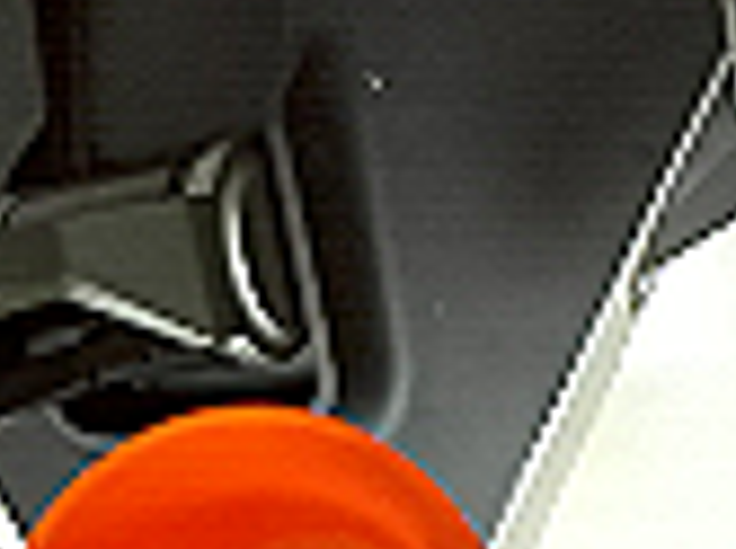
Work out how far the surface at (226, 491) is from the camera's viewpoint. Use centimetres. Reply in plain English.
The camera is separated from the surface at (226, 491) by 17.6 cm.

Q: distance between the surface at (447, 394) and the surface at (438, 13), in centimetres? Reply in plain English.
A straight line from the surface at (447, 394) to the surface at (438, 13) would be 20.3 cm long.

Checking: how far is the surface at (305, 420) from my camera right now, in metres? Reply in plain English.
Along the camera's viewing axis, the surface at (305, 420) is 0.164 m out.

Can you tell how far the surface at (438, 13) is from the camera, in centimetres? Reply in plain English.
The distance between the lens and the surface at (438, 13) is 42.5 cm.

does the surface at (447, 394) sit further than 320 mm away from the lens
Yes

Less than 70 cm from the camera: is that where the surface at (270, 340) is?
Yes

